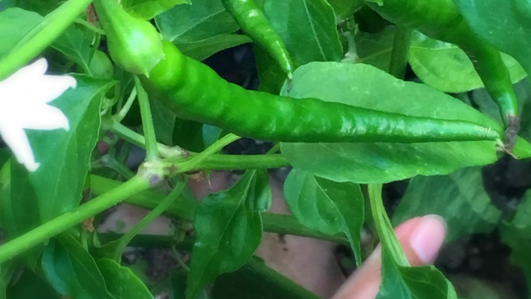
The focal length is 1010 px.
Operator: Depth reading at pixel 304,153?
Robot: Approximately 25.8cm
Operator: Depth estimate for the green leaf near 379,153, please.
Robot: Approximately 25.7cm
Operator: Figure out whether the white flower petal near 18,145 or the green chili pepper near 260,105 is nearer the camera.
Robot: The white flower petal
